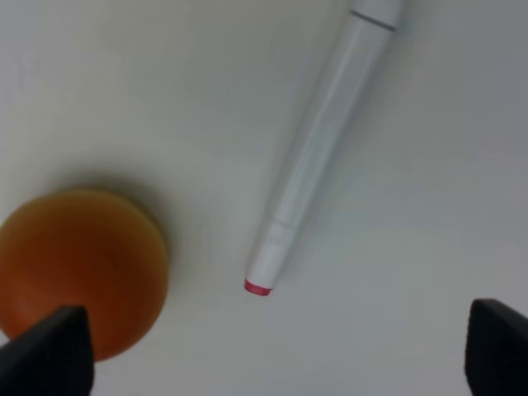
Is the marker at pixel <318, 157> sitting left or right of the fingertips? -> right
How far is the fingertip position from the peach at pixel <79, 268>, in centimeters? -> 9
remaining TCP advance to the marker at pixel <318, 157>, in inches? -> 4
